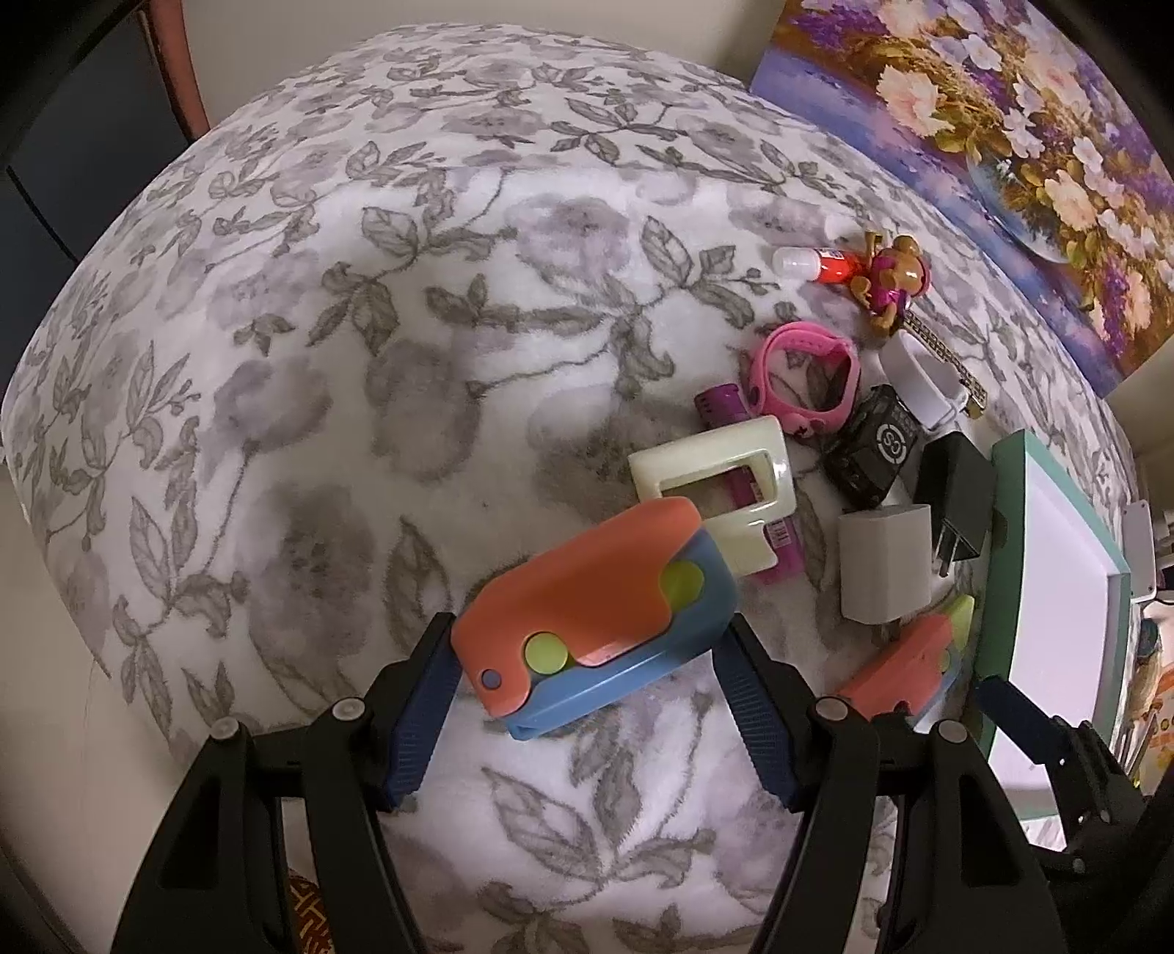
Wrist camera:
Q1. From the camera's viewpoint, would 'go right of the black charger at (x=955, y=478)' be a good hint for finding the purple tube?
A1. No.

Q2. If this image were split down the middle into two tiles, which tile would lack the black charger, left or right?
A2. Left.

Q3. If a robot cleared objects in order of distance from the camera, nearest first, would the orange-and-blue toy cutter be cleared before the purple tube?
A3. Yes.

Q4. In a depth visualization where nearer surfaces are drawn brighter, which would appear darker, the orange-and-blue toy cutter or the black charger?
A4. The black charger.

